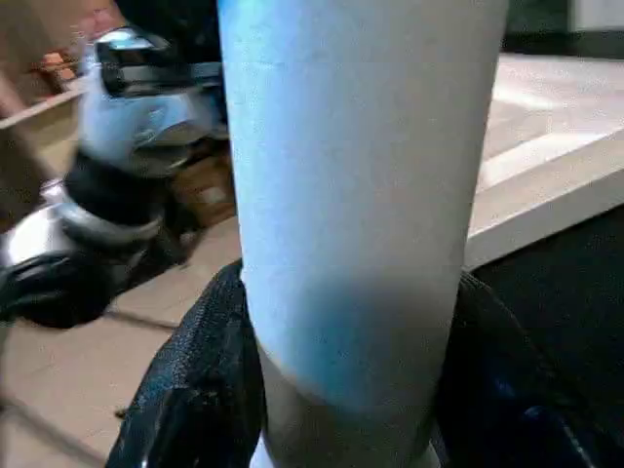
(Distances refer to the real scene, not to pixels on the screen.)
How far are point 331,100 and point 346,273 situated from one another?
0.026 metres

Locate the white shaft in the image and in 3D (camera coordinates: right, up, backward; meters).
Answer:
[356,194], at (0.006, 0.007, -0.055)

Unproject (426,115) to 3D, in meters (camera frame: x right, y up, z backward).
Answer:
(0.016, 0.017, -0.053)

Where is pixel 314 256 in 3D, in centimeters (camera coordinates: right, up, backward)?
(0.0, -0.3, -6.0)

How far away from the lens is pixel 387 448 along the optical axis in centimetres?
8.0

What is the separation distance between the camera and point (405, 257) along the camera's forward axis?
2.37 inches

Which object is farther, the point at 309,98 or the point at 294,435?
the point at 294,435

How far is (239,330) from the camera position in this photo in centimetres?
7.2

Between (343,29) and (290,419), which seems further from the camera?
(290,419)

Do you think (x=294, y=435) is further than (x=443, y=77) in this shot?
Yes

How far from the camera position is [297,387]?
0.072m

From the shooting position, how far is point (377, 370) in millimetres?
68

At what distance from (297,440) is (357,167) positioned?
58 millimetres

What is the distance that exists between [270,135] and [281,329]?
0.033m

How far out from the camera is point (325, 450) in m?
0.079

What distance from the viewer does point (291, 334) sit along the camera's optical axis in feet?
0.220

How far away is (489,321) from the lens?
0.247 feet
